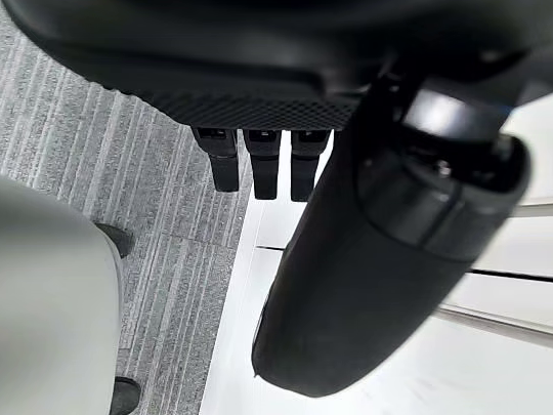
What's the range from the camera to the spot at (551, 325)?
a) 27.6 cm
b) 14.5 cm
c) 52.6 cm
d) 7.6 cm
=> b
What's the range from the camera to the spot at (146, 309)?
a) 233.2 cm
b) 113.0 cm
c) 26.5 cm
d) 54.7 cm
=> d
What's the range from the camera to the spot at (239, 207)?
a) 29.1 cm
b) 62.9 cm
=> b
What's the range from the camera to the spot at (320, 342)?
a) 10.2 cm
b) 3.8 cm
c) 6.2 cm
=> c
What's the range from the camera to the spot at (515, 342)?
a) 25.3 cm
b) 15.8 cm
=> b
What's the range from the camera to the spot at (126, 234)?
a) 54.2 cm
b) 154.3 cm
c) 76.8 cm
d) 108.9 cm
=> a
